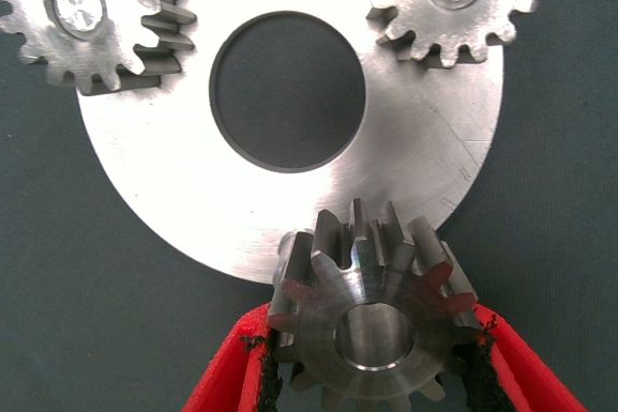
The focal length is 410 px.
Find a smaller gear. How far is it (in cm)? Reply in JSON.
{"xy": [441, 3], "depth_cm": 9.8}
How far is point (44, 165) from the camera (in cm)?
14.7
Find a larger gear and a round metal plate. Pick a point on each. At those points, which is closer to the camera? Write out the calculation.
Larger gear: at (373, 301), depth ≈ 7.7 cm
Round metal plate: at (223, 209), depth ≈ 14.3 cm
Comparison: 7.7 < 14.3
Closer: larger gear
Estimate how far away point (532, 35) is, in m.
0.130
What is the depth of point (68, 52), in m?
0.101
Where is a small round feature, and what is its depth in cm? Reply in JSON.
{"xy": [77, 5], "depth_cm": 9.9}
